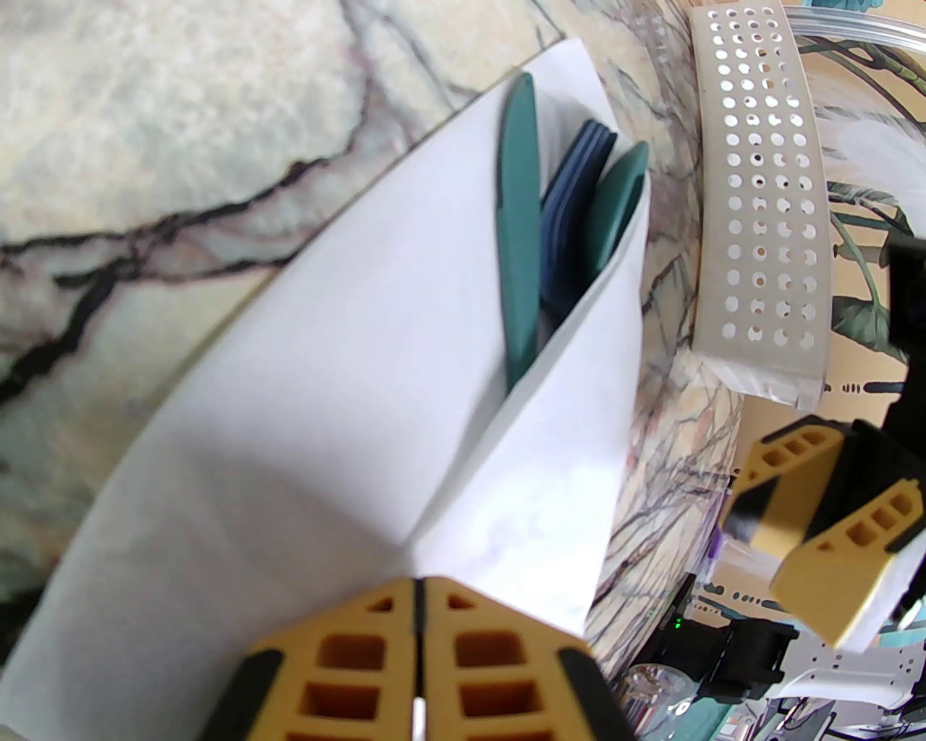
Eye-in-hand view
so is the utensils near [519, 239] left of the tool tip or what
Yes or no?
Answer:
no
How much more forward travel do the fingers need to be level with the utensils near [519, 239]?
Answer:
around 0.036 m
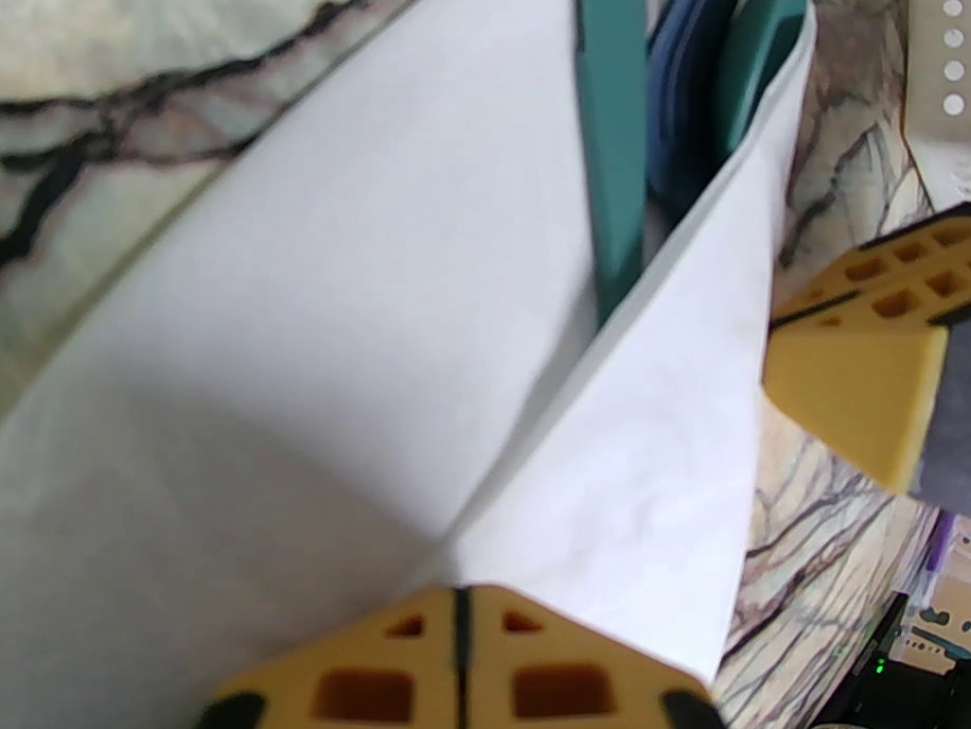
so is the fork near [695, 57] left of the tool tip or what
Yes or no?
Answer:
no
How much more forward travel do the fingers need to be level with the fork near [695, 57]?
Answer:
around 0.051 m
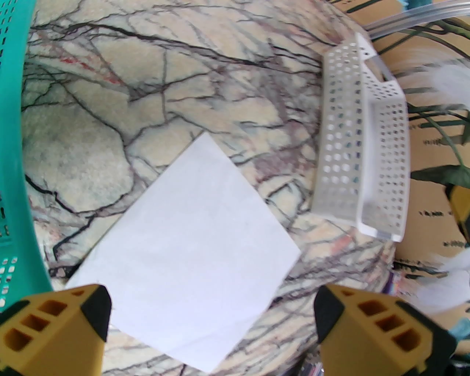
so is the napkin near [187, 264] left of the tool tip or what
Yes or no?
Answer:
yes
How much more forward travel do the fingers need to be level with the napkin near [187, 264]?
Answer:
around 0.102 m
